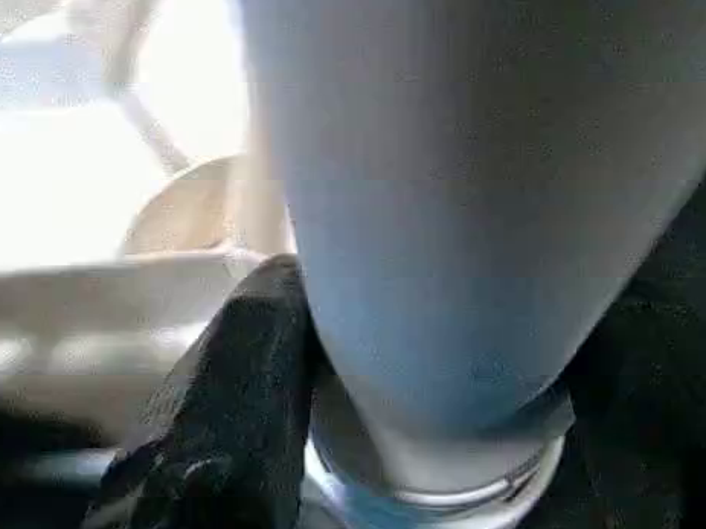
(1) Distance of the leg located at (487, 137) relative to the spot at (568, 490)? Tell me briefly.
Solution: Somewhere around 13.1 centimetres.
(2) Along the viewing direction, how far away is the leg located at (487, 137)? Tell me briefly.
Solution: Around 4.7 centimetres.
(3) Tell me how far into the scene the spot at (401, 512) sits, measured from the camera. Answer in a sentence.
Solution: It's about 11.4 centimetres away.
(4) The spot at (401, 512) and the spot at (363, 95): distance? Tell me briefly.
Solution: ~9.0 centimetres
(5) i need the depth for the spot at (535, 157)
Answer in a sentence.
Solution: The spot at (535, 157) sits about 4.8 centimetres away.
